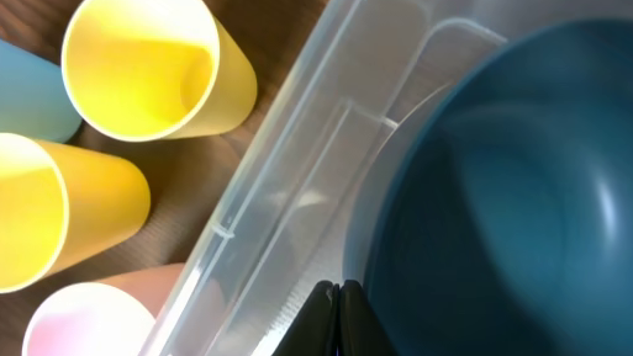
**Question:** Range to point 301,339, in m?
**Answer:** Maybe 0.065m.

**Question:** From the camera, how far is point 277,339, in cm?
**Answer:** Roughly 25.9cm from the viewpoint.

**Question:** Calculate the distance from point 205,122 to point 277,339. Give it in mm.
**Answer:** Just about 147mm.

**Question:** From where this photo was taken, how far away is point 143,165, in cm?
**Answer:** The depth is 27.2cm.

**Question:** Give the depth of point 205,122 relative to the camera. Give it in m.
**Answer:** The depth is 0.197m.

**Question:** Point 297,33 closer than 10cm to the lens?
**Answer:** nope

